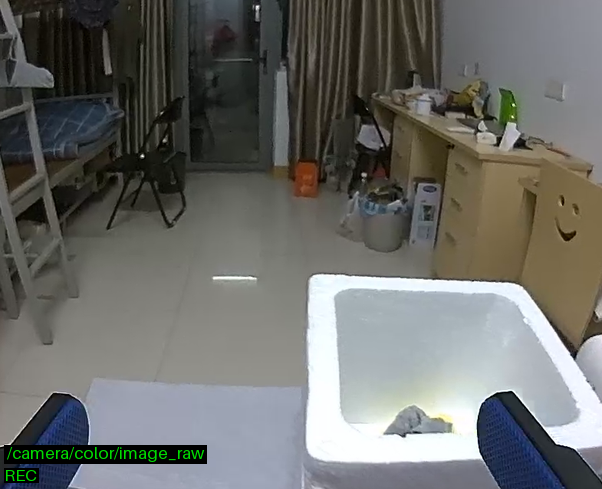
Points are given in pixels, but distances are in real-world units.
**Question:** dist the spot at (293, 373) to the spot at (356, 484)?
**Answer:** around 1.48 metres

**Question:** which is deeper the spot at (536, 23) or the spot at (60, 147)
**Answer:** the spot at (60, 147)

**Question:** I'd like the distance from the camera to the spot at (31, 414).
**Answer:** around 1.31 metres

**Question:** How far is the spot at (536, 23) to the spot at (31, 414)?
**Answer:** around 2.86 metres

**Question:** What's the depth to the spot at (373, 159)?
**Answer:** around 3.08 metres

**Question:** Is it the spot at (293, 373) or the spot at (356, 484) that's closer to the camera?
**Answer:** the spot at (356, 484)

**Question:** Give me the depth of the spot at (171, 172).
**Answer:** around 3.21 metres

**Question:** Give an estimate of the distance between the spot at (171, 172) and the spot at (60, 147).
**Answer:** around 0.84 metres

